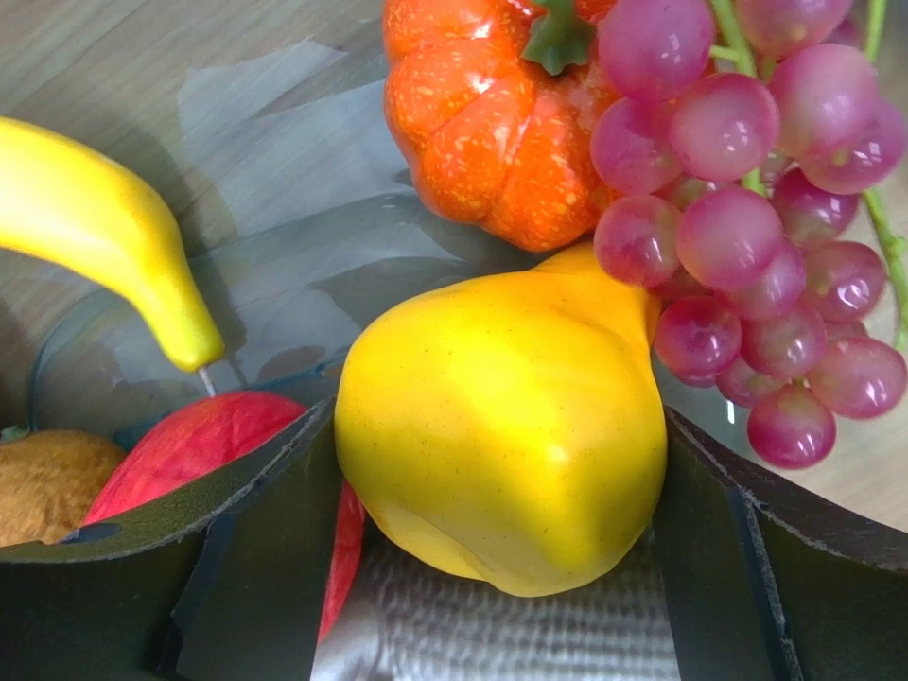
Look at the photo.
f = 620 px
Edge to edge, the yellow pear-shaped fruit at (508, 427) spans 6.5 centimeters.
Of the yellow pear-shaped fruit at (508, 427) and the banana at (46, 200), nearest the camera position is the yellow pear-shaped fruit.
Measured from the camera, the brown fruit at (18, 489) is 15.7 centimeters away.
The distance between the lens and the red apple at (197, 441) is 14.1 centimeters.
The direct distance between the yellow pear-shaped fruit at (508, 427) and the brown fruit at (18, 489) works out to 13.8 centimeters.
